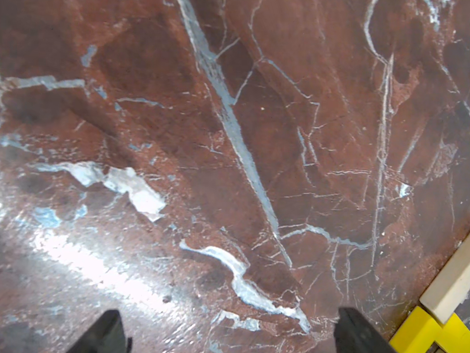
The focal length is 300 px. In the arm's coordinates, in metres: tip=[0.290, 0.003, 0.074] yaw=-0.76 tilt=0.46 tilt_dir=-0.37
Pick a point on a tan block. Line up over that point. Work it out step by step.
Tan block: pixel (449, 289)
Going straight down, the gripper lands at: (177, 226)
Offset right in the picture ≈ 0.224 m
Offset up in the picture ≈ -0.103 m
Picture right, in the arm's axes = (cos(yaw), sin(yaw)) = (cos(-0.76), sin(-0.76)) = (0.725, -0.689)
Picture up, in the arm's axes = (-sin(yaw), cos(yaw)) = (0.689, 0.725)
Move = offset right × picture right + offset up × picture up = 0.224 × (0.725, -0.689) + (-0.103) × (0.689, 0.725) = (0.091, -0.229) m
Goal = tip + move = (0.290, 0.003) + (0.091, -0.229) = (0.381, -0.226) m
Length of the move = √(0.091² + (-0.229)²) = 0.246 m
Lined up before moving (within 0.02 m)? 0.246 ≥ 0.02, so no
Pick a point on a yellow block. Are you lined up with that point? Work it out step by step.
Yellow block: pixel (413, 339)
Going straight down, the gripper lands at: (177, 226)
Offset right in the picture ≈ 0.192 m
Offset up in the picture ≈ -0.141 m
Picture right, in the arm's axes = (cos(yaw), sin(yaw)) = (cos(-0.76), sin(-0.76)) = (0.725, -0.689)
Picture up, in the arm's axes = (-sin(yaw), cos(yaw)) = (0.689, 0.725)
Move = offset right × picture right + offset up × picture up = 0.192 × (0.725, -0.689) + (-0.141) × (0.689, 0.725) = (0.042, -0.235) m
Goal = tip + move = (0.290, 0.003) + (0.042, -0.235) = (0.332, -0.232) m
Length of the move = √(0.042² + (-0.235)²) = 0.239 m
Lined up (within 0.02 m)? 0.239 ≥ 0.02, so no
